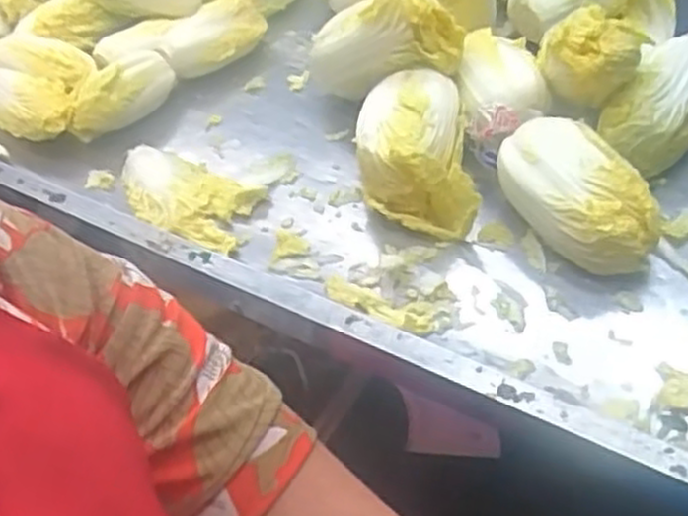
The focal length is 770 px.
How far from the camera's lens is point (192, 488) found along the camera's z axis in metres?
0.322

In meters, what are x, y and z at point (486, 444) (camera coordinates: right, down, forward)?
(0.103, 0.134, 0.553)

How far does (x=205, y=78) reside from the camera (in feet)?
2.504

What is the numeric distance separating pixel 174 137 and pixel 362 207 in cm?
20.2

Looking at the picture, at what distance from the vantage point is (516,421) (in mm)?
482

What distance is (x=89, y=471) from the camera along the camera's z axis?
0.220m

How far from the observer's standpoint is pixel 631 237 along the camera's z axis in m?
0.513

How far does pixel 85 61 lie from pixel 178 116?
10.2cm

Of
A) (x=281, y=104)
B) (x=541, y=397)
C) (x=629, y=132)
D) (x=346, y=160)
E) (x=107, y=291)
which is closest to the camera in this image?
(x=107, y=291)

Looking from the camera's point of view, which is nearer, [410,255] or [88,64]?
[410,255]

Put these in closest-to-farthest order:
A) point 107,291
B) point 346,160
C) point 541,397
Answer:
point 107,291
point 541,397
point 346,160

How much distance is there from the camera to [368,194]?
1.995 ft

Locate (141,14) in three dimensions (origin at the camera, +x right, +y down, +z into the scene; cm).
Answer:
(-19.9, -24.2, 78.4)

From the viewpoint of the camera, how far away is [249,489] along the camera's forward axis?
0.324 metres

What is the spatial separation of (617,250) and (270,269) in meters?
0.251

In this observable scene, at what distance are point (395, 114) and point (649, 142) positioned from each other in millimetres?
196

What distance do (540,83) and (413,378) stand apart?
270 millimetres

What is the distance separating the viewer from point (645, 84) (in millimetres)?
582

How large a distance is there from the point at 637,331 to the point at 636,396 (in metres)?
0.054

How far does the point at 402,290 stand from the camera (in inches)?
22.12

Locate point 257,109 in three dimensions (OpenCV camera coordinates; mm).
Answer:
(-80, -140, 732)

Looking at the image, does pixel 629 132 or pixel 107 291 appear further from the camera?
pixel 629 132

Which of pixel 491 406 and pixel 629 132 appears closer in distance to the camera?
pixel 491 406
